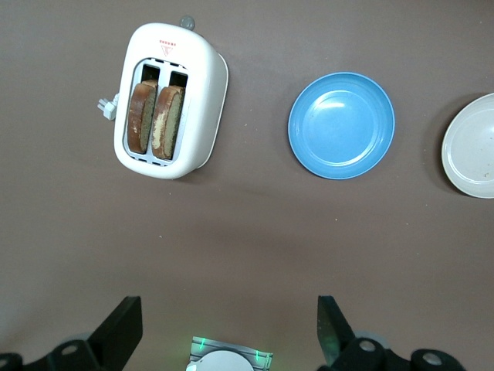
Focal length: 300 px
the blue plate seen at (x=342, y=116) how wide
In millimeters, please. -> I'd put it at 196 millimeters.
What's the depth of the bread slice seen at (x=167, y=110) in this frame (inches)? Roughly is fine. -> Around 16 inches.
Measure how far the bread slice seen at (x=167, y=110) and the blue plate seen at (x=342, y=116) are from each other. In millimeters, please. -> About 337 millimeters.
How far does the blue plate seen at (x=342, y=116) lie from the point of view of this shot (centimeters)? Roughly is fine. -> Roughly 57 centimeters from the viewpoint.
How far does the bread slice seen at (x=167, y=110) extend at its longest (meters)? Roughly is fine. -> I'd guess 0.10 meters.
